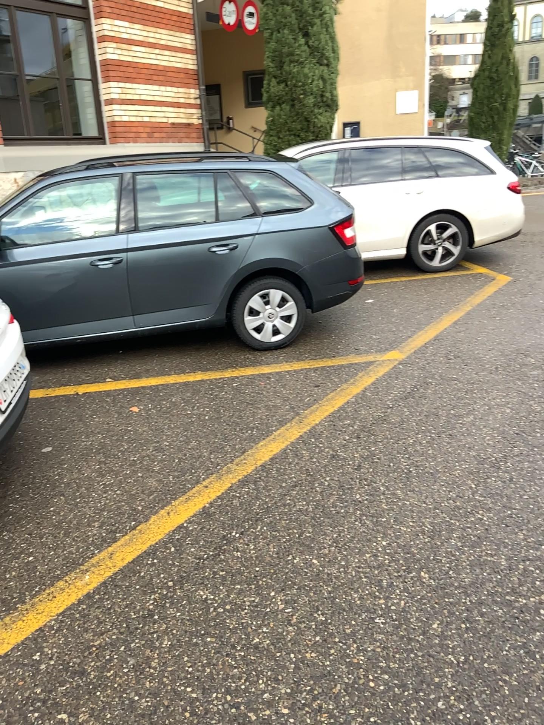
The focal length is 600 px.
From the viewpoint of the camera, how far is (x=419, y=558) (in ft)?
7.73

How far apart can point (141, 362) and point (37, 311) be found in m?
0.82

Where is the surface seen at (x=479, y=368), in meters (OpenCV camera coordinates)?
(1.42, 0.09, 4.12)

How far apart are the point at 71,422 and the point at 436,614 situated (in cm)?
242

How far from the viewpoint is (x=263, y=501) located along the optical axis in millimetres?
2777

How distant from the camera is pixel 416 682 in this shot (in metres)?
1.82

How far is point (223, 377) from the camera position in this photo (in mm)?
4203

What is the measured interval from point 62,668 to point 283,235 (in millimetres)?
3288

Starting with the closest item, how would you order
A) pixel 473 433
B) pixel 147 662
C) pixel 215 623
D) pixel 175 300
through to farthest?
pixel 147 662
pixel 215 623
pixel 473 433
pixel 175 300

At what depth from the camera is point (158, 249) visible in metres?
4.34

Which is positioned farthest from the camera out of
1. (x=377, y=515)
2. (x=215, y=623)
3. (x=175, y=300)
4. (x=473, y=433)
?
(x=175, y=300)

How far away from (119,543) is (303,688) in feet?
3.37

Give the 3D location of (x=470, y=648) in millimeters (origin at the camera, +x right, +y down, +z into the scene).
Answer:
(638, 941, 1928)

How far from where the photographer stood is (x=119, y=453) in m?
3.26

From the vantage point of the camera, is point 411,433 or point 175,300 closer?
point 411,433

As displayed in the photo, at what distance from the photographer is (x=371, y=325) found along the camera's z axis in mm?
4855

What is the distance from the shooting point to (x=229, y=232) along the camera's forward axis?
4.46m

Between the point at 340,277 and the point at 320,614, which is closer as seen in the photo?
the point at 320,614

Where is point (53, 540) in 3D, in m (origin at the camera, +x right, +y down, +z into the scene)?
(-0.92, 0.79, 2.56)

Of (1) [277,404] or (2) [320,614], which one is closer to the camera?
(2) [320,614]

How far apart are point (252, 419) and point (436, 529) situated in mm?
1380

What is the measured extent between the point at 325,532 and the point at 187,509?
0.63 meters

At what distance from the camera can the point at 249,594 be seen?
7.23ft
